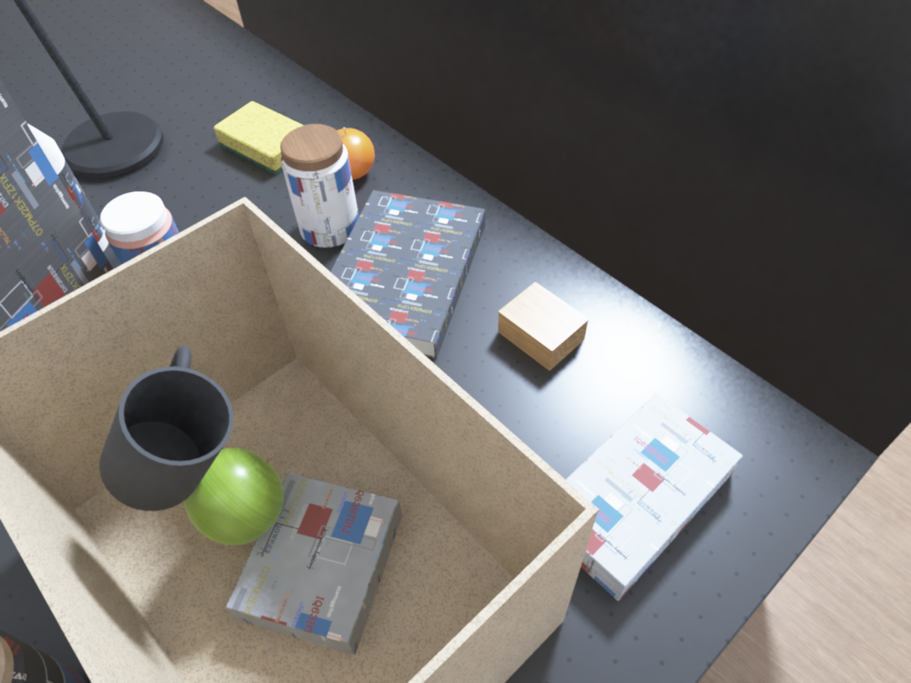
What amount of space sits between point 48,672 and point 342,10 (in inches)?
45.82

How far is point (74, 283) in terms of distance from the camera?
2.406ft

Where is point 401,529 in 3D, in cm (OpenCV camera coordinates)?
(-4.9, 16.8, 63.7)

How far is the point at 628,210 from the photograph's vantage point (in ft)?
3.402

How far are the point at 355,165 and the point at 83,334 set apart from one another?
1.441ft

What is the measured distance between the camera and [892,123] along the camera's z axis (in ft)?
2.265

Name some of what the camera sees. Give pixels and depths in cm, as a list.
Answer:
- jar (319, 184): 77.7 cm
- mug (166, 430): 55.9 cm

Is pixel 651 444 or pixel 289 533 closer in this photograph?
pixel 289 533

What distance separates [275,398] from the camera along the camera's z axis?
726 millimetres

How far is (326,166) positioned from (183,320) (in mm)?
249

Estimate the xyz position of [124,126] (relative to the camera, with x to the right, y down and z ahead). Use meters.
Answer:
(-0.462, -0.300, 0.991)

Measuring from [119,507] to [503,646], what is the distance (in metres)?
0.397

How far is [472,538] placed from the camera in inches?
24.80

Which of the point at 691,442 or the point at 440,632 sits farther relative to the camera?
the point at 691,442

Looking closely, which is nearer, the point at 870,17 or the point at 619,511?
the point at 619,511

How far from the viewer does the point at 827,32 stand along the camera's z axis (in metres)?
0.687

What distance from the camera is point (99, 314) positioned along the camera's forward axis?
1.807ft

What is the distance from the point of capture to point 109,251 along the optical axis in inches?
34.11
